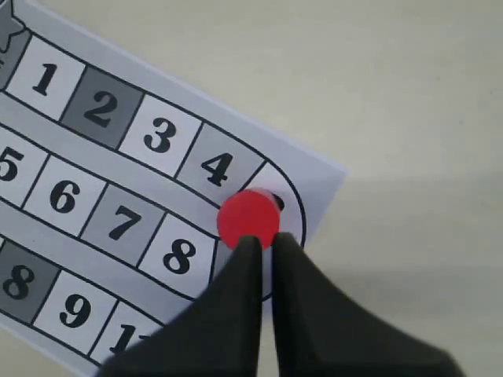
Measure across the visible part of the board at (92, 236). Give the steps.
Actual size ≈ 20.9 cm
Endpoints: (34, 346), (177, 80)
Size in the image = √((177 − 34)² + (346 − 80)²) = 302 px
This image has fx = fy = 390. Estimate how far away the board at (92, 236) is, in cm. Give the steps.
Depth = focal length × actual size / size in the image = 390 × 20.9 / 302 = 27.0 cm
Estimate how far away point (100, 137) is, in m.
0.27
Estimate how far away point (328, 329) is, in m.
0.07
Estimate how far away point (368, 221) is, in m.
0.25
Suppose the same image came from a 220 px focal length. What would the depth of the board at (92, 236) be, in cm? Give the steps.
Depth = focal length × actual size / size in the image = 220 × 20.9 / 302 = 15.2 cm
